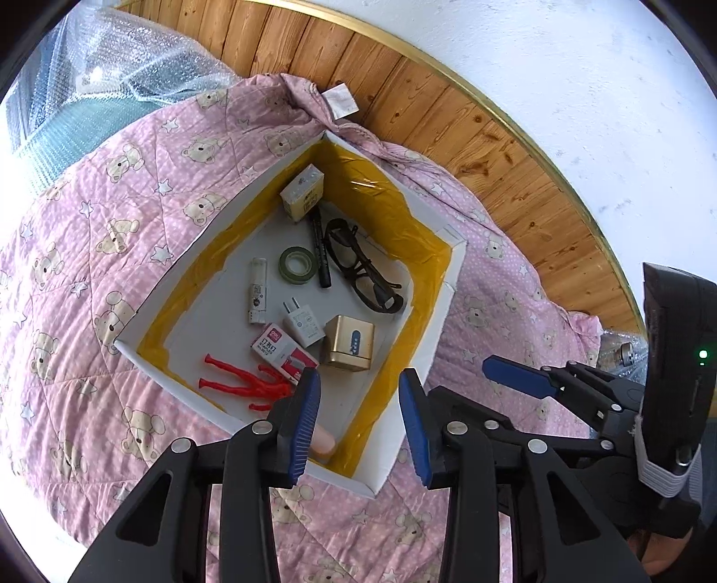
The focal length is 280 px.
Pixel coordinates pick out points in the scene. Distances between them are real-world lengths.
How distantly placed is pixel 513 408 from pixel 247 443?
0.507 meters

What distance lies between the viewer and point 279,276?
325 mm

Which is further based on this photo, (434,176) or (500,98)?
(434,176)

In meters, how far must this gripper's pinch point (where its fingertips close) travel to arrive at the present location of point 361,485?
0.121

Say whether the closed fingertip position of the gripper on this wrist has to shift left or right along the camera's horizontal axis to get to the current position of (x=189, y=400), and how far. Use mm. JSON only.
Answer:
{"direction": "left", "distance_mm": 112}

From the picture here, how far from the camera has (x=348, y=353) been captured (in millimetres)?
285

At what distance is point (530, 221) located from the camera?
47.5 centimetres

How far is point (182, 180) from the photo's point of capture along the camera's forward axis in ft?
0.989

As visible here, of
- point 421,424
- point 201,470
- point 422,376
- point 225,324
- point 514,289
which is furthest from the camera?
point 514,289

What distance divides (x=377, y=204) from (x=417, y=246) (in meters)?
0.081

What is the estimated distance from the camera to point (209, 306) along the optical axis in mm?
274

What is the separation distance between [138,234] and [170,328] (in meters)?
0.145

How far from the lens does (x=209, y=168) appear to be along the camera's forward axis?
32.3cm

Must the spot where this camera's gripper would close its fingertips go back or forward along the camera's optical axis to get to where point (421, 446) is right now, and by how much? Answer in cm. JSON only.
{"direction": "back", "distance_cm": 5.5}

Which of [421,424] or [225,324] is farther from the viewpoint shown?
[225,324]

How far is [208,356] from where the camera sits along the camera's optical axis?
253 mm

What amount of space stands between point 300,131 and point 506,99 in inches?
14.20

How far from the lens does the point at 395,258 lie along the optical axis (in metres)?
0.408

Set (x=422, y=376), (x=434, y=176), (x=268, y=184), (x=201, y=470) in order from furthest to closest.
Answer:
1. (x=434, y=176)
2. (x=268, y=184)
3. (x=422, y=376)
4. (x=201, y=470)

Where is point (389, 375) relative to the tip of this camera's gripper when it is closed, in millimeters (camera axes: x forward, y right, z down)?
(161, 33, 42)

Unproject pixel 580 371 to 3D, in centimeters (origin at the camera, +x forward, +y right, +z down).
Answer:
(14.2, 15.5, 4.7)

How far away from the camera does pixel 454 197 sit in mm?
477

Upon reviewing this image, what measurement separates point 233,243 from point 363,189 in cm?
17.2

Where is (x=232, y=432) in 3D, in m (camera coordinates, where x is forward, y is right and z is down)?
(0.149, -0.081, 0.082)

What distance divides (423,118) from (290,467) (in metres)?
0.519

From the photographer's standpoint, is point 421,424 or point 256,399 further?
point 256,399

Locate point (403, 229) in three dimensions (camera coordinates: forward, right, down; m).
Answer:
(0.359, 0.060, -0.100)
